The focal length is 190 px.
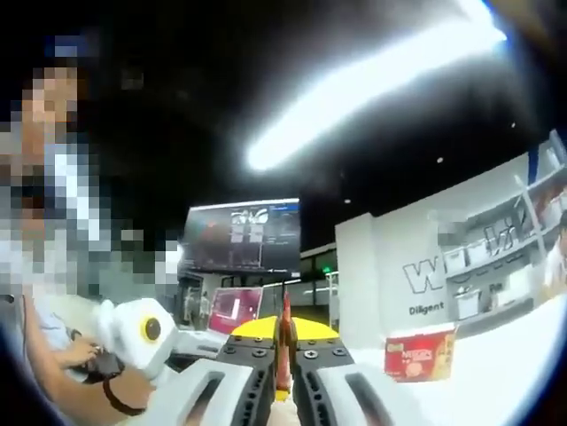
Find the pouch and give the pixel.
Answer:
[284, 351]

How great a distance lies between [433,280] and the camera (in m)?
1.91

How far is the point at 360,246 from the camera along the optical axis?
276.8 centimetres

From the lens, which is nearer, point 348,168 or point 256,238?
point 256,238

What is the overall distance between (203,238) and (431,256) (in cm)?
275.3

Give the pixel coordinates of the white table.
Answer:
[496,364]

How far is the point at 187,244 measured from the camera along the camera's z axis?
84.6cm

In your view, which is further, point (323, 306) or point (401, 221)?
point (323, 306)

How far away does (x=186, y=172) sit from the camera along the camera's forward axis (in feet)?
7.57

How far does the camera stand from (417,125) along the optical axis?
1452 mm

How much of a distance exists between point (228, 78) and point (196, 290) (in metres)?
5.02

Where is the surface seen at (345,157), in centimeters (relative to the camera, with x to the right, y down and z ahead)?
(74.1, -87.5, 207.7)

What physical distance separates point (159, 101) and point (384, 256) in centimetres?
368.1

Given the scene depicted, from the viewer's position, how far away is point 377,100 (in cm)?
136.5

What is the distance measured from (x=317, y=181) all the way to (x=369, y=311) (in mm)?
1966

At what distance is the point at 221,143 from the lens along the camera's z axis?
193.1 centimetres

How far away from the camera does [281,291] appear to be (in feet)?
14.91

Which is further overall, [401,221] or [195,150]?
[401,221]

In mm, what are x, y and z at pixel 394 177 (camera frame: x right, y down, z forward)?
(1498, -717, 2175)
